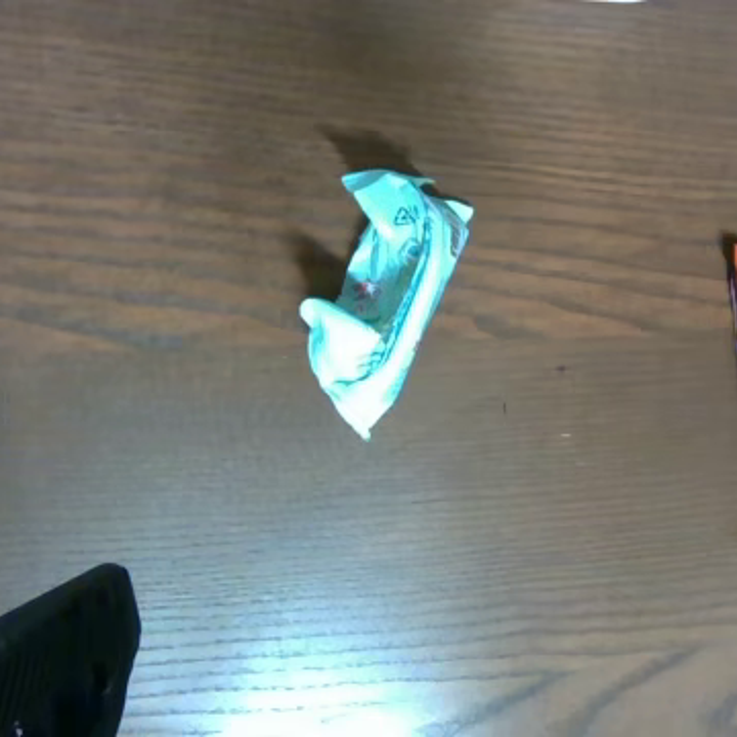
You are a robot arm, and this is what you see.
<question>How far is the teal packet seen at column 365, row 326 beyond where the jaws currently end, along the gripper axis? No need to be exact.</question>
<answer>Something like 19 cm.</answer>
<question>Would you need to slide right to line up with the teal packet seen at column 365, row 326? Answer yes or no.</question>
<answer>no</answer>
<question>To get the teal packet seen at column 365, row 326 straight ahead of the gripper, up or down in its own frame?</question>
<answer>Move the gripper down.</answer>
